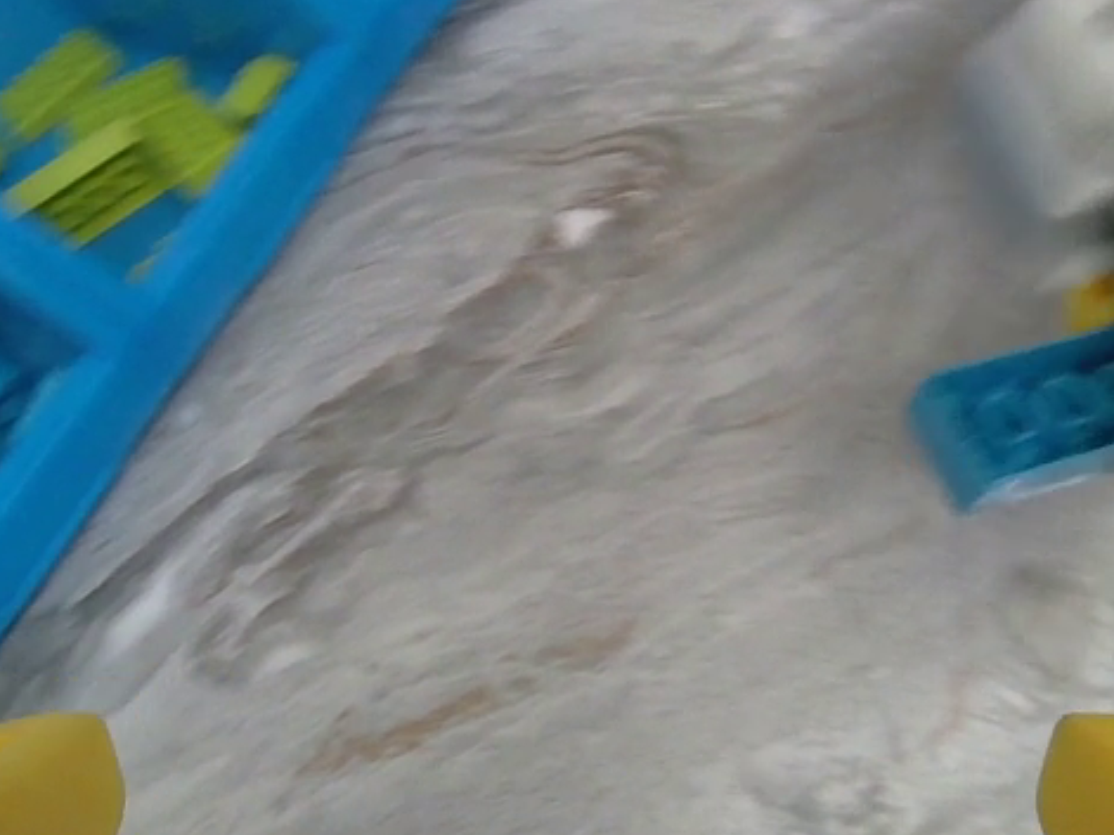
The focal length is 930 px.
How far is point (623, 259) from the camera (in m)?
0.368
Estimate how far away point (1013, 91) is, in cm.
15.5
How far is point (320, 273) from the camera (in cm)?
39.8
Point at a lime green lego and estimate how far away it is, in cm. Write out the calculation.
Location: (81, 62)
Opposite edges: (8, 125), (105, 41)
Size in the image = sqrt((105 - 8)**2 + (125 - 41)**2) = 128 px
Real size ~ 6.5 cm
Depth = focal length * real size / size in the image = 930 * 6.5 / 128 = 47.2 cm
